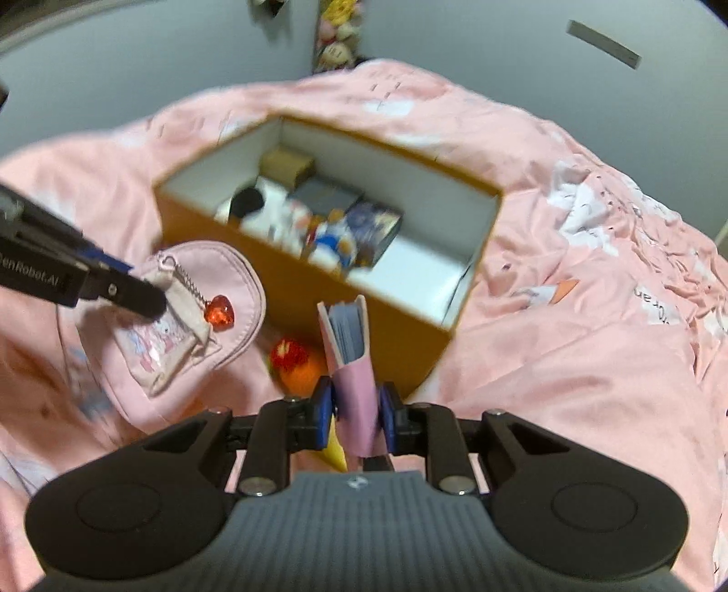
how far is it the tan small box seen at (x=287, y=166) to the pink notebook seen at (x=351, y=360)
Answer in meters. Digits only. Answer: 0.341
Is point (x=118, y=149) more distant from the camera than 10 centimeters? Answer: Yes.
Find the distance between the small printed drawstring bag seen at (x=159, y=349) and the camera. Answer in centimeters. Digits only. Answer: 16.4
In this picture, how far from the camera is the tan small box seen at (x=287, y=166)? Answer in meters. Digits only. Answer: 0.396
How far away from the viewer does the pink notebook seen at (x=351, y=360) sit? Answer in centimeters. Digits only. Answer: 13.0
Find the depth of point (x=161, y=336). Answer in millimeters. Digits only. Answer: 166
